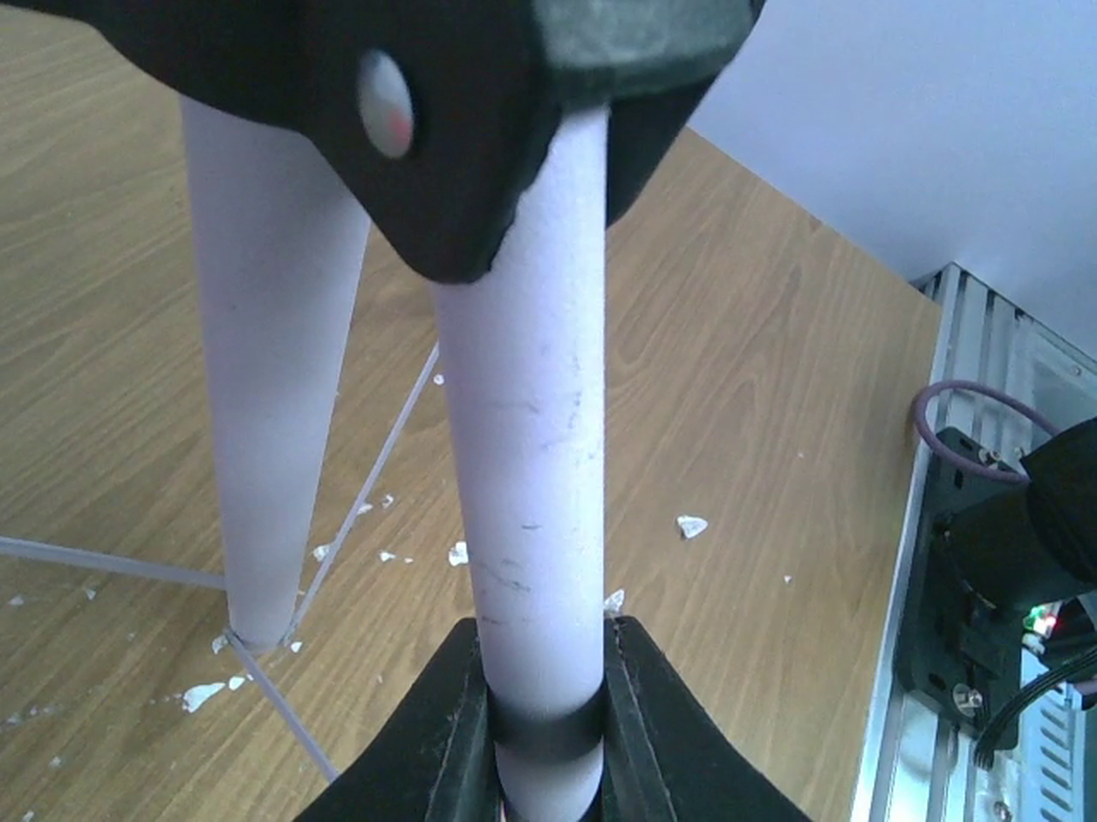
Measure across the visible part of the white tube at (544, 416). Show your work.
True span ≈ 1.4 cm
Endpoints: (449, 416), (603, 417)
Span in pixels = √((603 − 449)² + (417 − 416)²) = 154 px
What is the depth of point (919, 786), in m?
0.321
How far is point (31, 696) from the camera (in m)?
0.220
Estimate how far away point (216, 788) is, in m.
0.225
